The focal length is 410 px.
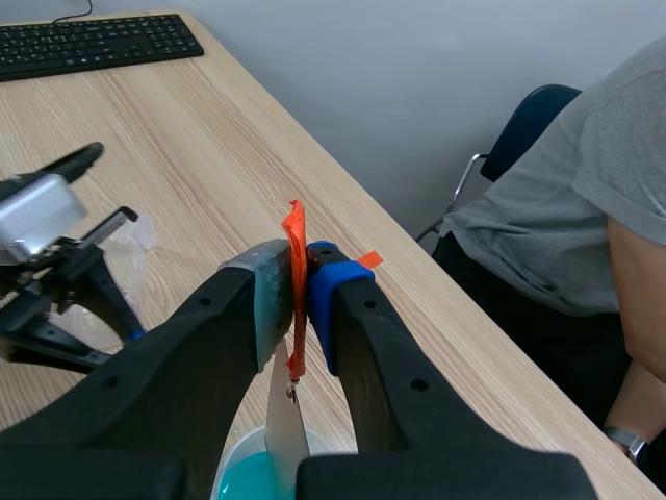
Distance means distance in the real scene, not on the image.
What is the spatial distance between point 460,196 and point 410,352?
94.0 cm

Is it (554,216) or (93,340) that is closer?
(93,340)

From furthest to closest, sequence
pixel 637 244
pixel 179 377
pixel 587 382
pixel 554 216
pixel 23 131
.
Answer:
1. pixel 587 382
2. pixel 554 216
3. pixel 23 131
4. pixel 637 244
5. pixel 179 377

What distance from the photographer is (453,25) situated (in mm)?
771

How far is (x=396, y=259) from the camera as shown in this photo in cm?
53.5

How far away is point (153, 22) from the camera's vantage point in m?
0.710

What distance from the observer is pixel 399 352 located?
0.241 ft

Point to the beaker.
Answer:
[245,478]

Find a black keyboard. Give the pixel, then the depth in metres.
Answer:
[95, 43], 0.640 metres

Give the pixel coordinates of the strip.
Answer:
[286,420]

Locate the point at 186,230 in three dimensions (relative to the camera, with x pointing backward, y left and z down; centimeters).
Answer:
(-48.9, 18.3, -2.1)

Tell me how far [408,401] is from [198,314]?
44 mm

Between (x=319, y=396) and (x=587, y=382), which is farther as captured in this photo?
(x=587, y=382)

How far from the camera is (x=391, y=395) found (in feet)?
0.211

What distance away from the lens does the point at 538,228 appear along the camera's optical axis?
65.9cm

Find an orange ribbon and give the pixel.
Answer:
(297,261)

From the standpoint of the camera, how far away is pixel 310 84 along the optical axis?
88.3 centimetres

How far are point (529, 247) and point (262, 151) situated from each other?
454 mm

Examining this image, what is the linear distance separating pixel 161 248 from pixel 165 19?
0.498 meters

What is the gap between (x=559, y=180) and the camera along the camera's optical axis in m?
0.628

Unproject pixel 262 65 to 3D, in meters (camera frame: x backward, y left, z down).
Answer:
(-0.852, 0.160, -0.384)
